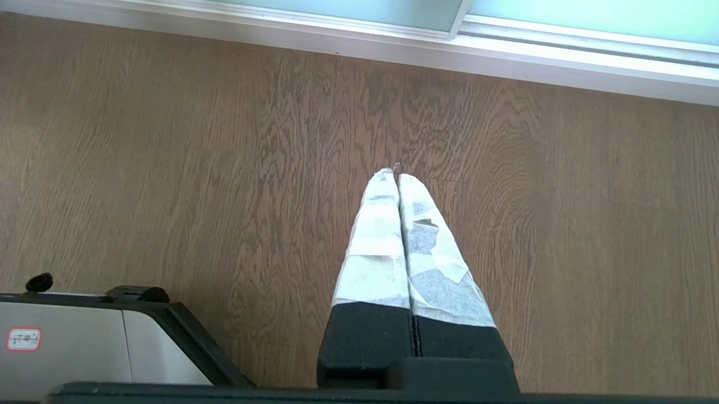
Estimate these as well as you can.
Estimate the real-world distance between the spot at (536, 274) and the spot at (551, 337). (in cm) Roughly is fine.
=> 11 cm
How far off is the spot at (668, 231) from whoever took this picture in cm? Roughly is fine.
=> 69 cm
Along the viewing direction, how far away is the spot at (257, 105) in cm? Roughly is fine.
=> 69 cm
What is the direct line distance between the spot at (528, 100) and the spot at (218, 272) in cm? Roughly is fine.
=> 67 cm
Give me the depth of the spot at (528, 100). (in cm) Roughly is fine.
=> 71 cm
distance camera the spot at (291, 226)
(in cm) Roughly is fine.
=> 65 cm
